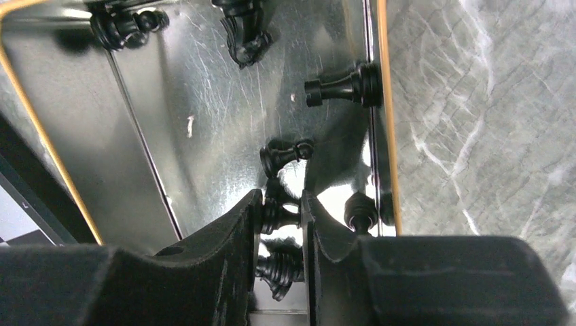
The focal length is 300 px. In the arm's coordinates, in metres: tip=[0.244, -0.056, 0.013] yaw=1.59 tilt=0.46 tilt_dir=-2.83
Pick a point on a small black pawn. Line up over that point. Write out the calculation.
Small black pawn: pixel (274, 157)
Where the gripper would land: (284, 192)
Offset right in the image ≈ -0.003 m
Offset up in the image ≈ 0.024 m
Image right, in the arm's axes = (cos(yaw), sin(yaw)) = (cos(1.59), sin(1.59)) = (-0.019, 1.000)
Image up, in the arm's axes = (-sin(yaw), cos(yaw)) = (-1.000, -0.019)
Move = offset right × image right + offset up × image up = -0.003 × (-0.019, 1.000) + 0.024 × (-1.000, -0.019) = (-0.024, -0.003) m
Target = tip + move = (0.244, -0.056) + (-0.024, -0.003) = (0.220, -0.059) m
Length of the move = √((-0.024)² + (-0.003)²) = 0.024 m
Lined up before moving (within 0.02 m)? 0.024 ≥ 0.02, so no
